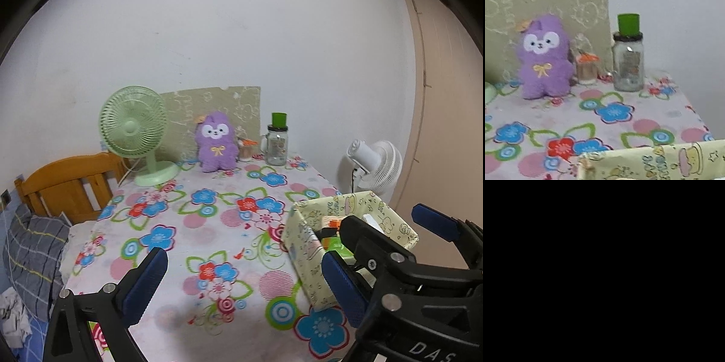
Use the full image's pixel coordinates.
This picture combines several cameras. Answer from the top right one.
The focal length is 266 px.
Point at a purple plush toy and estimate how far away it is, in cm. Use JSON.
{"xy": [544, 58], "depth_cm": 62.7}
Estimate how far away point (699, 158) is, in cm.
28.8
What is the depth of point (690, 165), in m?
0.292
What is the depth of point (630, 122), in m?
0.525
